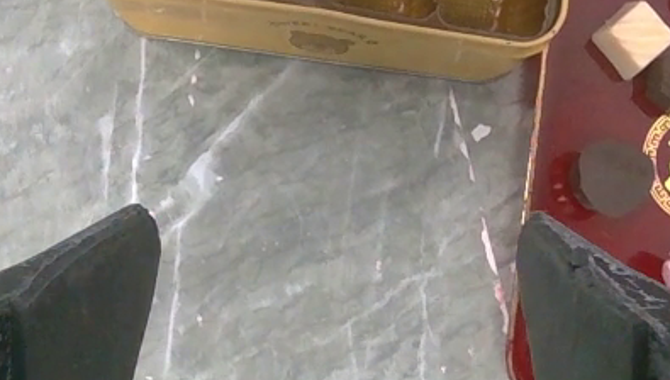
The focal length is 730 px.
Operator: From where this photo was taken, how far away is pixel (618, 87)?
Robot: 32.6 centimeters
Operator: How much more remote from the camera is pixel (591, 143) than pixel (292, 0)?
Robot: 4.7 centimeters
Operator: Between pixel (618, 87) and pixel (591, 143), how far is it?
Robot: 4.1 centimeters
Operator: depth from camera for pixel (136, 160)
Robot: 30.7 centimeters
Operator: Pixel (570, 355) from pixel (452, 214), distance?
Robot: 20.6 centimeters
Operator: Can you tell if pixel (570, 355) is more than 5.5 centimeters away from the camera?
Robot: yep
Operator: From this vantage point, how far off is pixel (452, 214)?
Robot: 31.6 centimeters
